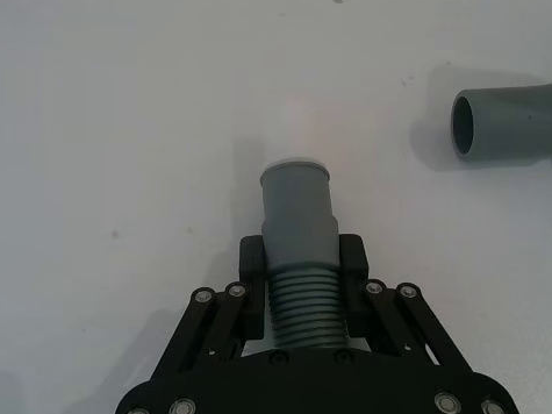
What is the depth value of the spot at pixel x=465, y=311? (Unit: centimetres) 14.6cm
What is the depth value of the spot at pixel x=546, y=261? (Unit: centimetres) 15.7cm
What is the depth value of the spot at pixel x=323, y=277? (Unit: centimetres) 14.3cm
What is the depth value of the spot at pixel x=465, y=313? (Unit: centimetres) 14.6cm
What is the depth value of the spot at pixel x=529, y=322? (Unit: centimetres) 14.6cm
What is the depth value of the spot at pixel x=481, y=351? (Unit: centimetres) 14.1cm
